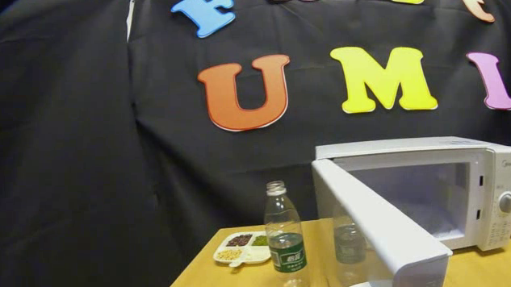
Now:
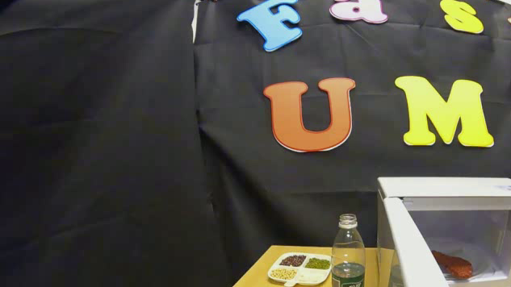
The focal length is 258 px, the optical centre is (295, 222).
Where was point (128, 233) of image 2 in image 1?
[78, 233]
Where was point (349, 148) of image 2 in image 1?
[287, 123]
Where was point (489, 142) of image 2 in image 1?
[433, 104]
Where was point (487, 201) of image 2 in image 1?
[429, 156]
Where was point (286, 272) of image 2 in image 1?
[232, 253]
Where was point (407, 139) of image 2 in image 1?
[345, 107]
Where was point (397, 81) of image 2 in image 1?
[333, 52]
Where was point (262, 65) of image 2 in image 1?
[196, 52]
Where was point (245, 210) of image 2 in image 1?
[189, 197]
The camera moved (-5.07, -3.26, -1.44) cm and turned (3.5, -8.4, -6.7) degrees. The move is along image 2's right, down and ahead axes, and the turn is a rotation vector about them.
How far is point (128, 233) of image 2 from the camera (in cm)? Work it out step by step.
Same point in image 1: (78, 233)
Lens distortion: too large to triangulate
Depth by eye ≈ 65.1 cm
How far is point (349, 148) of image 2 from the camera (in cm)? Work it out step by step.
Same point in image 1: (287, 123)
Lens distortion: too large to triangulate
Depth by eye ≈ 77.2 cm
